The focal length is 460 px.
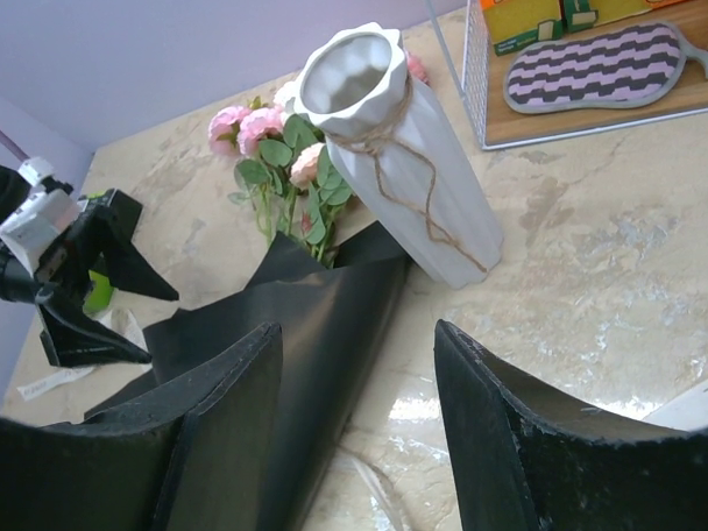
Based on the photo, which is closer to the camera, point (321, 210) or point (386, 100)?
point (386, 100)

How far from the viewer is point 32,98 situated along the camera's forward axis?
0.817m

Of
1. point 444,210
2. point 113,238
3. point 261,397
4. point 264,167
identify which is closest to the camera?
point 261,397

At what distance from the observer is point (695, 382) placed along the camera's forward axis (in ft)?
1.034

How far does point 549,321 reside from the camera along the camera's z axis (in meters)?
0.380

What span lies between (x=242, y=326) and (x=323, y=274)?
95 mm

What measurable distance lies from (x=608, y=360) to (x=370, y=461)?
0.708 feet

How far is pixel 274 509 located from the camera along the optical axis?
39.4 centimetres

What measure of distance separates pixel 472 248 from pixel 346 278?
0.365 feet

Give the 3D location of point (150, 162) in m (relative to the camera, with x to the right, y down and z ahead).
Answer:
(-0.353, -0.179, 0.800)

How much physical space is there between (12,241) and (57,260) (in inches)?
1.86

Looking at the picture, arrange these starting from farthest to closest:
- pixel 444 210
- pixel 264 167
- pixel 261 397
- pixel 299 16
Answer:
pixel 299 16
pixel 264 167
pixel 444 210
pixel 261 397

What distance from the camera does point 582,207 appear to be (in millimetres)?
405

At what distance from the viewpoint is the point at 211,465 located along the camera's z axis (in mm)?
79

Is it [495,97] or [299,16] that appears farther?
[299,16]

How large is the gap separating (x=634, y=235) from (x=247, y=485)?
15.02 inches

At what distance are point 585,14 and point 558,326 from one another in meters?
0.313

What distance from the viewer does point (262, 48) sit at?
0.678 meters

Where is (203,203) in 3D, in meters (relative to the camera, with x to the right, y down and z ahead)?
(-0.222, -0.092, 0.678)

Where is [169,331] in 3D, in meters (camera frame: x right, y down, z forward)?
(-0.190, 0.068, 0.472)

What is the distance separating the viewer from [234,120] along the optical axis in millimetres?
625

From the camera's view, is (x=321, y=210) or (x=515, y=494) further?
(x=321, y=210)

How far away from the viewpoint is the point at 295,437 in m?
0.392
